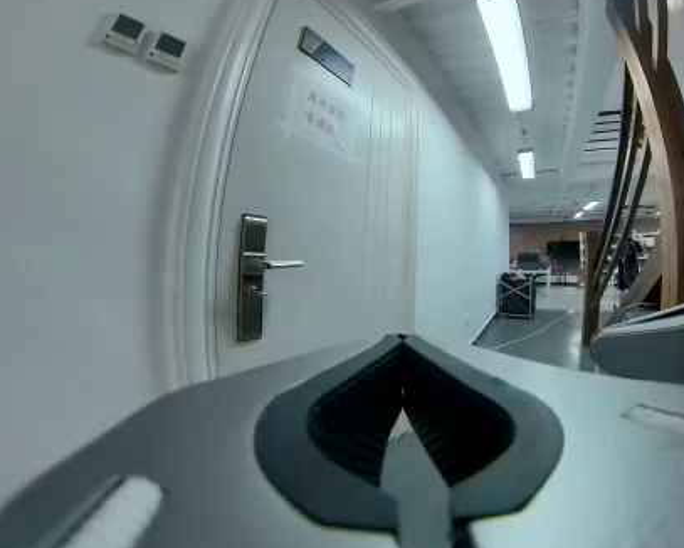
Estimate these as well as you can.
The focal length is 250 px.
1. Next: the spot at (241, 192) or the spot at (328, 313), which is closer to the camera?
spot at (241, 192)
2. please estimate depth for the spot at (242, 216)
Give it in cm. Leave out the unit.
64.0
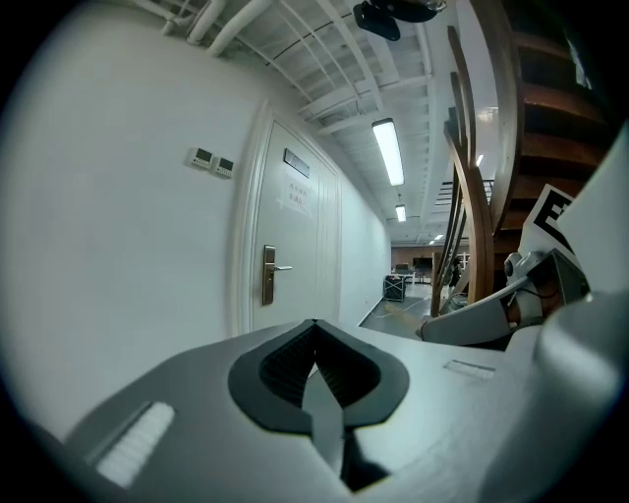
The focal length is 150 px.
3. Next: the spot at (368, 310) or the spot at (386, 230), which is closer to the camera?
spot at (368, 310)
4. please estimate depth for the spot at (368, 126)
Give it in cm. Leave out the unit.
129.5
